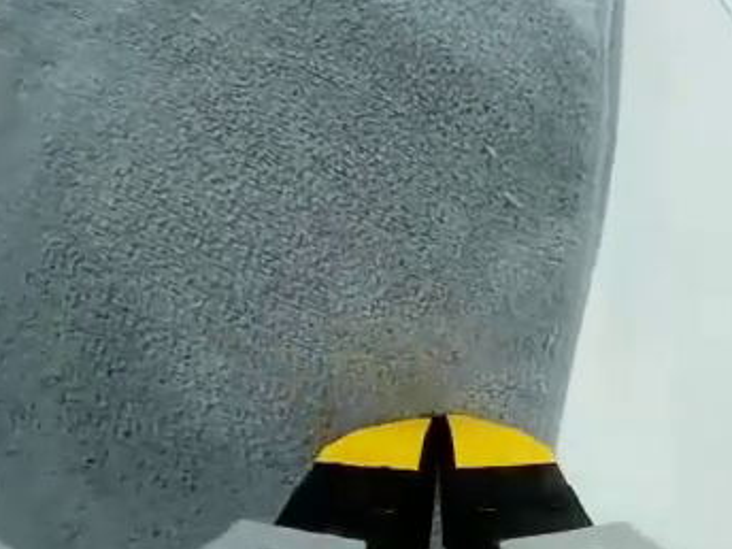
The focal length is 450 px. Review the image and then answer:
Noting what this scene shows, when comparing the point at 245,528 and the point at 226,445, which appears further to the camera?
the point at 226,445

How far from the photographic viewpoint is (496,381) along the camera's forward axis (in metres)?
0.120

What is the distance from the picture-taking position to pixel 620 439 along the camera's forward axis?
13.5cm

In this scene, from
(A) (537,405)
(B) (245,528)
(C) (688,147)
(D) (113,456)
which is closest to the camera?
(B) (245,528)

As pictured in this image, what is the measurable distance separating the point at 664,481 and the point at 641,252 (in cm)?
9.7

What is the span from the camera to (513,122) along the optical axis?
0.417ft

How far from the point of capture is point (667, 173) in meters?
0.147

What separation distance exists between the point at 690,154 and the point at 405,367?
0.153 m

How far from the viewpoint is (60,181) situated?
95 millimetres

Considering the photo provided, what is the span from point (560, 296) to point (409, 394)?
0.054m

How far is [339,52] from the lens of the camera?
0.116m

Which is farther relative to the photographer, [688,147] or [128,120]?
[688,147]

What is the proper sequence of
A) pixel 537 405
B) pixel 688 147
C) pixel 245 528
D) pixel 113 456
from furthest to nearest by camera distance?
pixel 688 147 > pixel 537 405 > pixel 113 456 > pixel 245 528

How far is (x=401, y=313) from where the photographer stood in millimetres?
115

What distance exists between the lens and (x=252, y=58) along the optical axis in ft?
0.359

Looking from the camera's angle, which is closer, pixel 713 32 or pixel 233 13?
pixel 233 13

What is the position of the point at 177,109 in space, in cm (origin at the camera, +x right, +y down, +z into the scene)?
(-5.0, -4.1, 10.4)

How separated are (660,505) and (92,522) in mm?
200

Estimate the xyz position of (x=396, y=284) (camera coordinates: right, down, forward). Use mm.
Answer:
(8, 2, 115)

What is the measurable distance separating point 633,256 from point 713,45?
155mm

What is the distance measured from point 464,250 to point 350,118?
47 millimetres

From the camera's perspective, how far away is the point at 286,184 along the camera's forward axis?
0.110 m

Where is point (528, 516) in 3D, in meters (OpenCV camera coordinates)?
(0.027, 0.045, 0.070)
